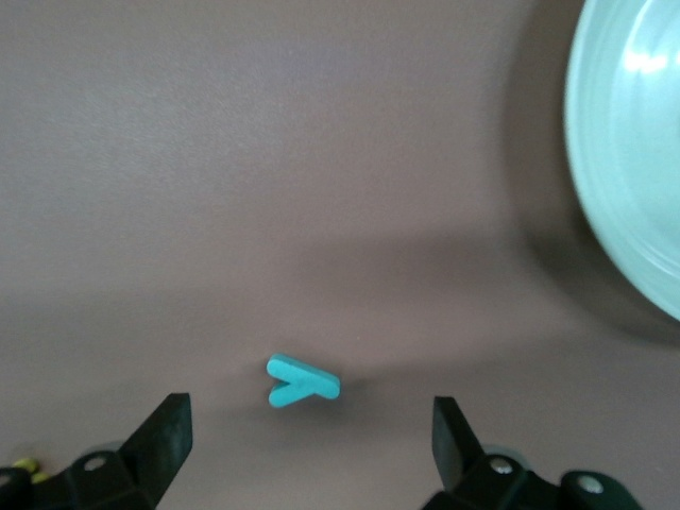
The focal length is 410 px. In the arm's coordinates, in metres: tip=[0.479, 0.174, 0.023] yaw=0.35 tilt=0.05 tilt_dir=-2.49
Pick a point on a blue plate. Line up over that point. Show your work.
Blue plate: pixel (622, 114)
Going straight down, the gripper lands at: (321, 380)
Error right in the picture ≈ 0.123 m
Error up in the picture ≈ 0.115 m
Picture right, in the arm's axes = (cos(yaw), sin(yaw)) = (cos(0.35), sin(0.35)) = (0.939, 0.343)
Picture up, in the arm's axes = (-sin(yaw), cos(yaw)) = (-0.343, 0.939)
Move = error right * picture right + error up * picture up = 0.123 * (0.939, 0.343) + 0.115 * (-0.343, 0.939) = (0.076, 0.150) m
New position = tip + move = (0.479, 0.174) + (0.076, 0.150) = (0.555, 0.324) m
Distance to move = sqrt(0.076^2 + 0.150^2) = 0.168 m
Lined up to begin with (within 0.02 m)? 0.168 >= 0.02, so no
